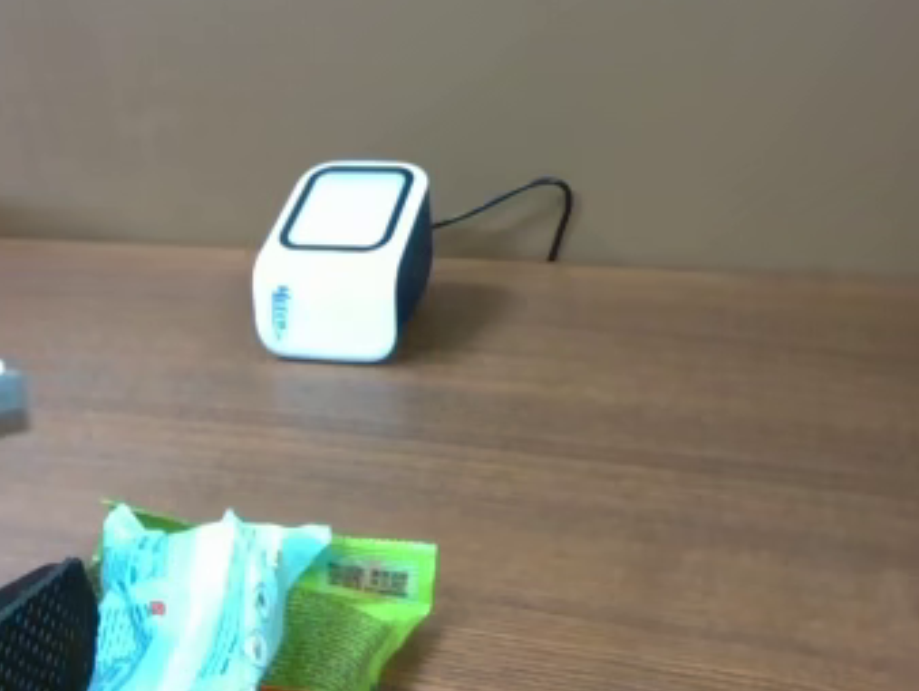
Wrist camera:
Operator: If you edit the photo so the pale white-and-blue plastic snack packet at column 197, row 583 and the green packet at column 360, row 591 trade places, would the green packet at column 360, row 591 then be on the right or left of the pale white-and-blue plastic snack packet at column 197, row 583?
Robot: left
Operator: Counting pixel columns from the left edge, does the pale white-and-blue plastic snack packet at column 197, row 583 come before the middle column?
Robot: yes
